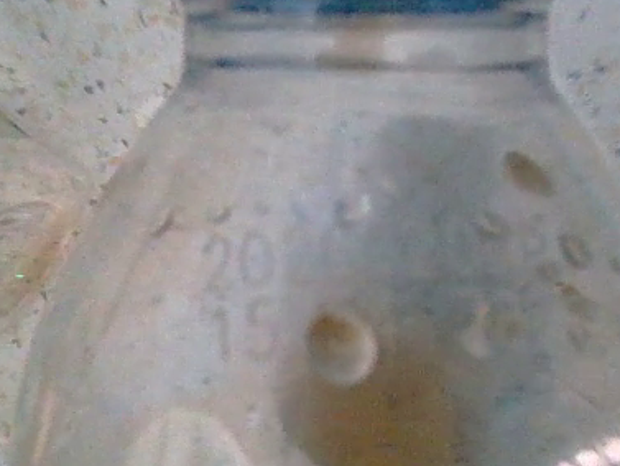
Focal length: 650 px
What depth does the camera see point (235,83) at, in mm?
143 millimetres
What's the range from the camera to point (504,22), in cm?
13.3 centimetres
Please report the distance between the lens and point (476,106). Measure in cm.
13.6 centimetres
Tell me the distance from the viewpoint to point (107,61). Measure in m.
0.154 metres
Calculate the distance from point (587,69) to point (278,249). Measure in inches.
3.0 inches
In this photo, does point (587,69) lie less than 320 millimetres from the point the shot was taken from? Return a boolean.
true
